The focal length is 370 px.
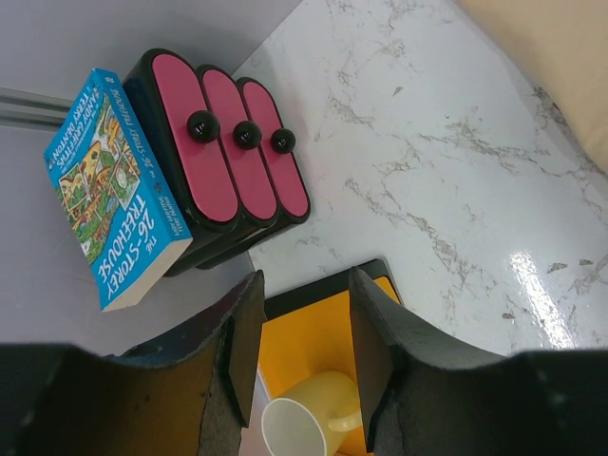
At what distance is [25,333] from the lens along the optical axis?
1.164ft

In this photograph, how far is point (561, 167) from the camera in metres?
0.312

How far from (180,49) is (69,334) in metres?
0.350

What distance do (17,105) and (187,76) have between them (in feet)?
0.683

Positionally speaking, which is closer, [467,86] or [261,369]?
[467,86]

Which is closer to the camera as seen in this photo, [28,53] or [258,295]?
[258,295]

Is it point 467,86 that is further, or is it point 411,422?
point 467,86

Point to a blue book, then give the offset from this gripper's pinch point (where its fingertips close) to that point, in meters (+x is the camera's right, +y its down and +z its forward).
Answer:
(104, 190), offset (-0.193, -0.056, 0.203)

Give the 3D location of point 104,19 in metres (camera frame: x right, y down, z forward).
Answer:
(-0.207, -0.211, 0.371)

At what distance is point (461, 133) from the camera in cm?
35.8

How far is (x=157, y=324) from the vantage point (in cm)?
45.6

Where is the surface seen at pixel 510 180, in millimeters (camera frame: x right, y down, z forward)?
(183, -45, 336)

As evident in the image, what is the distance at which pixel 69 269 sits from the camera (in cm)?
40.8

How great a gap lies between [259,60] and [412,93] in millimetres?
227

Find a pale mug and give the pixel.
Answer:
(304, 418)

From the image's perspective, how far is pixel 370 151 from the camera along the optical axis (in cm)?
41.6

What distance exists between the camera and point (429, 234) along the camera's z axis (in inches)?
15.10

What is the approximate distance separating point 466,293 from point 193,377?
0.356 m

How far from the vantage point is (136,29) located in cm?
40.1
